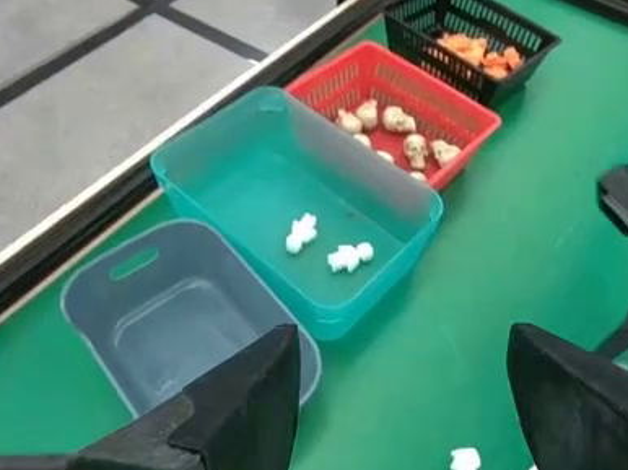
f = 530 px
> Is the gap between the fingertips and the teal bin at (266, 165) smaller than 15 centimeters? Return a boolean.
False
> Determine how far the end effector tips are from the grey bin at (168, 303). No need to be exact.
0.31 meters.
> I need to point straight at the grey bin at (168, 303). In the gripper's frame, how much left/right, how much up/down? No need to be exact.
0.15 meters left, 0.10 meters down.
